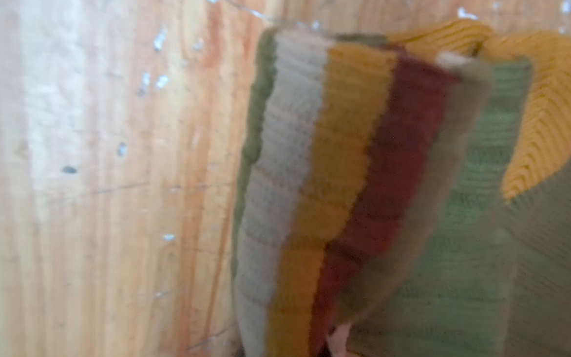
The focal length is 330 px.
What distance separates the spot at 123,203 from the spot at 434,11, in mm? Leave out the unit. 99
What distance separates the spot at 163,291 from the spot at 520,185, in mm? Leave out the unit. 111
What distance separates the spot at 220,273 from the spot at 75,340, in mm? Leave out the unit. 43
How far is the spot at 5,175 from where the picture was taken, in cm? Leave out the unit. 7.7
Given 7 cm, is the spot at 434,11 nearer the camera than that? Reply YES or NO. NO
